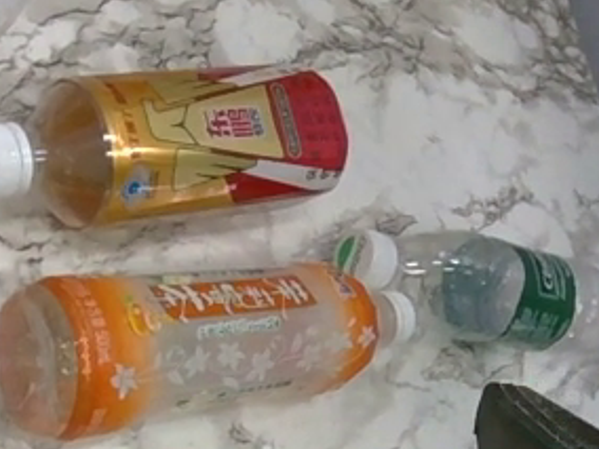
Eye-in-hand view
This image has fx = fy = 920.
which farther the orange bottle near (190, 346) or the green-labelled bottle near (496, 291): The green-labelled bottle
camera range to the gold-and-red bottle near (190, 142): 39.1 centimetres
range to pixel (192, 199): 40.3 centimetres
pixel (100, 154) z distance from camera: 36.5 centimetres
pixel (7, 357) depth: 36.1 centimetres
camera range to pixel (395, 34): 62.6 centimetres
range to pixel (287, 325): 40.3 centimetres
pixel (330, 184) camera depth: 45.7 centimetres
